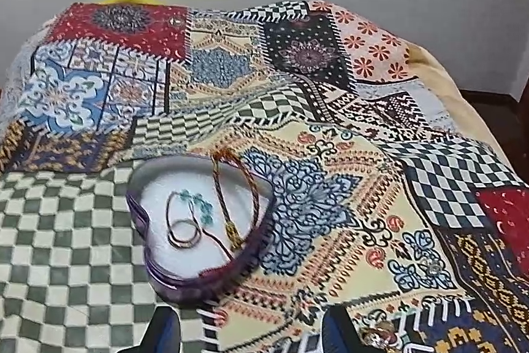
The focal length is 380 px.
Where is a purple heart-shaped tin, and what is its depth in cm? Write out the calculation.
Pixel: (153, 235)
Endpoints: (143, 241), (274, 204)
Size in the image = sqrt((274 - 143)^2 + (241 - 204)^2) = 136 px
Physical size: about 8.9 cm
Distance = focal length * physical size / size in the image = 380 * 8.9 / 136 = 24.9 cm
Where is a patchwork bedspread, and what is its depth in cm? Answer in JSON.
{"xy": [312, 218], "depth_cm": 27.2}
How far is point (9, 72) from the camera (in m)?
0.485
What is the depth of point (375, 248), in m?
0.231
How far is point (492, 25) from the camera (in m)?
1.452
